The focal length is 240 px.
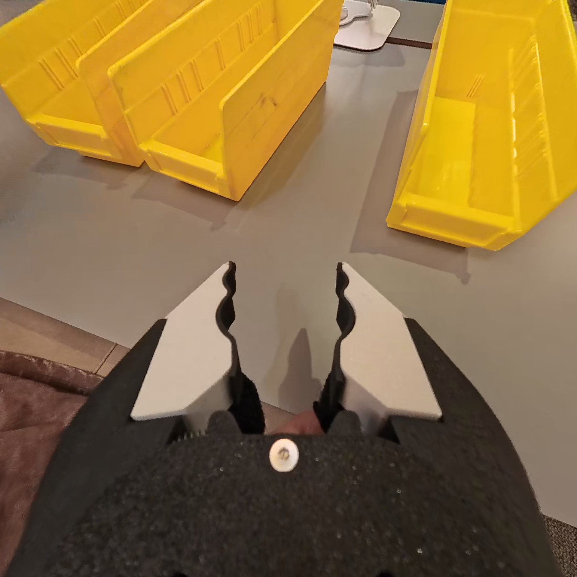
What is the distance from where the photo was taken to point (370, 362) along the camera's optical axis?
74mm

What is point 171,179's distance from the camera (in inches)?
11.04

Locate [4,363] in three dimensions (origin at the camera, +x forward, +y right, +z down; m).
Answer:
(0.215, -0.253, 0.066)

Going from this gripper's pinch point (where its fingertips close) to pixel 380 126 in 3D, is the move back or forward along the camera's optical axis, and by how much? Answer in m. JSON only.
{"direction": "forward", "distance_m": 0.164}

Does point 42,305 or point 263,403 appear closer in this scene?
point 263,403

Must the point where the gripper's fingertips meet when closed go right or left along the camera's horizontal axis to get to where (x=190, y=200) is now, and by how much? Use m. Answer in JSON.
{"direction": "left", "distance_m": 0.108}

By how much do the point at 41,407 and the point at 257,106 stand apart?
1.027 feet

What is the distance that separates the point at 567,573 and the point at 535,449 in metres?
0.933

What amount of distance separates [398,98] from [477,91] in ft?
0.331

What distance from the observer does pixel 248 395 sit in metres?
0.184

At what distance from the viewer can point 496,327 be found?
0.205m

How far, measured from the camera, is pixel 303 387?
0.188 meters

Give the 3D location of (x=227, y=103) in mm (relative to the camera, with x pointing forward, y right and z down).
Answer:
(173, -43, -132)

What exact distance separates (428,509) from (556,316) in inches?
10.40

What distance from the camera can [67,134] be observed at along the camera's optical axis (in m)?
0.248

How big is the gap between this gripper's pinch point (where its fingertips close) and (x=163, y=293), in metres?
0.134

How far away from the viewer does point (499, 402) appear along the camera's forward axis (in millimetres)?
182

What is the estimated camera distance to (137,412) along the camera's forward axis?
61mm

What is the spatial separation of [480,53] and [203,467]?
486 mm

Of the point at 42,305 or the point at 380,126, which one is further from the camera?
the point at 380,126

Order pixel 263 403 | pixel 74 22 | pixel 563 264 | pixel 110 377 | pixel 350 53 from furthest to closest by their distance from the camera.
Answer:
pixel 350 53, pixel 74 22, pixel 563 264, pixel 263 403, pixel 110 377

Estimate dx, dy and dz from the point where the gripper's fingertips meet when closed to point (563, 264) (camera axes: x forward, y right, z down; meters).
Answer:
(0.077, 0.260, -0.007)

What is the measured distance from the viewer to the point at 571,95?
17.8 cm

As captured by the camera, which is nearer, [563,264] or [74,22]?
[563,264]

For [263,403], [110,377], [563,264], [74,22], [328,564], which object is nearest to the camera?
[328,564]

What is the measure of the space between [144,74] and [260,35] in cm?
19.9

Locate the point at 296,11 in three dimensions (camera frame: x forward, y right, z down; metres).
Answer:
(0.314, 0.010, -0.359)
